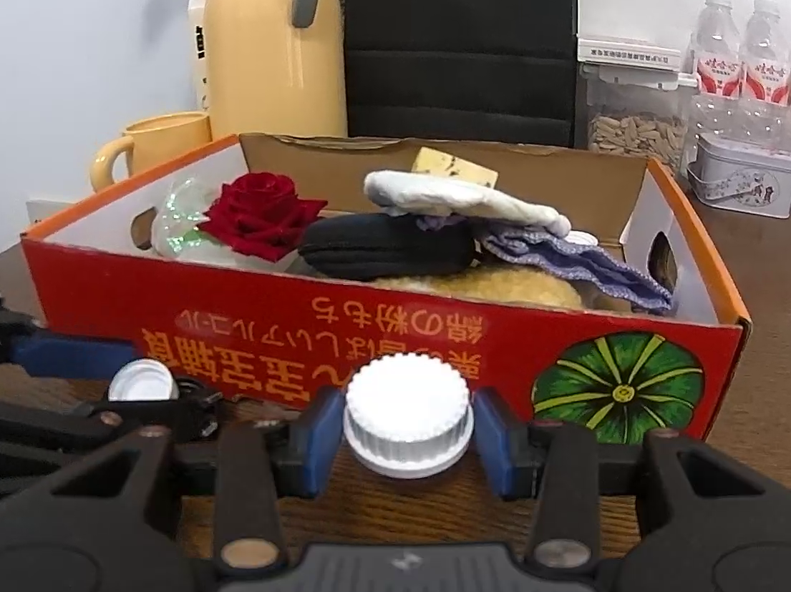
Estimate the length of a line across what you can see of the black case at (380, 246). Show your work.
Actual size ≈ 7.3 cm
Edge pixels: (297, 249), (474, 244)
Size in pixels = sqrt((474 - 297)^2 + (249 - 244)^2) = 177 px
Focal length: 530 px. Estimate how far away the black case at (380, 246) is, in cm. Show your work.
Distance from the camera = focal length * actual size / size in pixels = 530 * 7.3 / 177 = 21.9 cm
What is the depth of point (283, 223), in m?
0.24
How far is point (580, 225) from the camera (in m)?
0.37
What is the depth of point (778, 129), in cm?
47.4
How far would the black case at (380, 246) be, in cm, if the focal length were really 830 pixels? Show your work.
Distance from the camera = focal length * actual size / size in pixels = 830 * 7.3 / 177 = 34.2 cm
